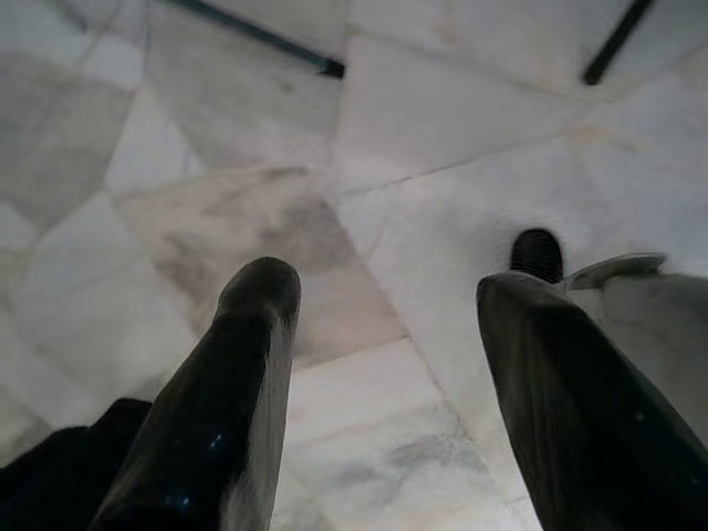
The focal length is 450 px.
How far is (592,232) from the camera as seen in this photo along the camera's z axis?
60.7cm

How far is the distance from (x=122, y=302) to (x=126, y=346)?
8.4 centimetres

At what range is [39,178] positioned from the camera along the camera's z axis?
0.832m

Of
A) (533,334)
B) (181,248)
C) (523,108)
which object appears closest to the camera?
(533,334)

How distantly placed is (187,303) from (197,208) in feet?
0.534

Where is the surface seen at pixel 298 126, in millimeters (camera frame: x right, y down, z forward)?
(-89, -208, 665)

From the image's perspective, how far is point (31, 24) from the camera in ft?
2.645

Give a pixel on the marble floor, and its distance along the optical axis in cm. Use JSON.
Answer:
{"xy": [221, 145], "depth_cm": 69.5}

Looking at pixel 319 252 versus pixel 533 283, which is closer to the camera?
pixel 533 283

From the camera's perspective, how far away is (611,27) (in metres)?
0.568

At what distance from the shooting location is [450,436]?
26.78 inches

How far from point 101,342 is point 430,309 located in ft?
2.040

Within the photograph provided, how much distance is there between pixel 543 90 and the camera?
1.947 ft

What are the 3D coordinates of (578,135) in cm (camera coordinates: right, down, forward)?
(29.2, -17.5, 59.4)

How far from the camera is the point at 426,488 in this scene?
2.295 feet

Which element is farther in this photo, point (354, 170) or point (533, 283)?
point (354, 170)

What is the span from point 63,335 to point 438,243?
2.413 ft

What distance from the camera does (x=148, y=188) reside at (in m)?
0.745
